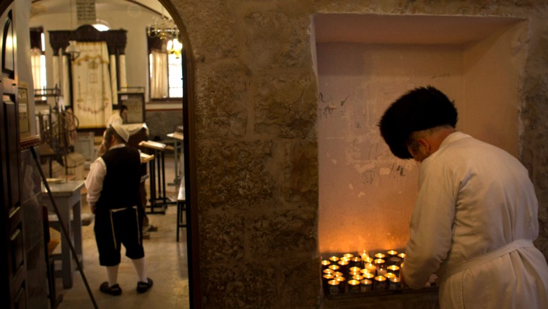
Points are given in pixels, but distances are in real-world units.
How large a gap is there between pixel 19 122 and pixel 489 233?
8.91 feet

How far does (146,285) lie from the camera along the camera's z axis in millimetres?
4337

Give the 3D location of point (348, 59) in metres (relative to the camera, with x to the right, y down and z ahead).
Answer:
(0.42, -0.54, 2.65)

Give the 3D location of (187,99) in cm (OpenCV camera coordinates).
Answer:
(-37, -23, 198)

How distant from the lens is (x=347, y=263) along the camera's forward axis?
2.49 meters

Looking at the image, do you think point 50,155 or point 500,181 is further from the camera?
point 50,155

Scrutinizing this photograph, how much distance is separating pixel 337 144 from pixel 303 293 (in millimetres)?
937

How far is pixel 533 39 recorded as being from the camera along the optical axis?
7.24ft

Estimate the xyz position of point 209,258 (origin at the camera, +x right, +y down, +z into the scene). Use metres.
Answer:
(-0.28, 0.44, 1.99)

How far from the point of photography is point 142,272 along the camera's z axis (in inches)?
170

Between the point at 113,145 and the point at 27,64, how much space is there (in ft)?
3.40

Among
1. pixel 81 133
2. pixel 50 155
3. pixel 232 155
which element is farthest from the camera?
pixel 81 133

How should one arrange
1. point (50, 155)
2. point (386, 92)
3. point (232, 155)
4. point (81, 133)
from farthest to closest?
point (81, 133) > point (50, 155) > point (386, 92) > point (232, 155)

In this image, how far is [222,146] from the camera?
1.96m

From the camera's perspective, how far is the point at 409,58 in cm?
271

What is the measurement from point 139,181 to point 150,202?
9.75ft

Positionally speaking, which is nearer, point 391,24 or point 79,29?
point 391,24

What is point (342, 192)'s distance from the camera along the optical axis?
2733 millimetres

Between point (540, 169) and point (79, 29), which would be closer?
point (540, 169)

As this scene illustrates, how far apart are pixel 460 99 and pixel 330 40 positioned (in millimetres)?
845

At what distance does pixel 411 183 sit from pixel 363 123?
1.55 ft

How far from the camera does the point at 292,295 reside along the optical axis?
2070 millimetres

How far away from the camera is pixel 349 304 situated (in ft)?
7.03
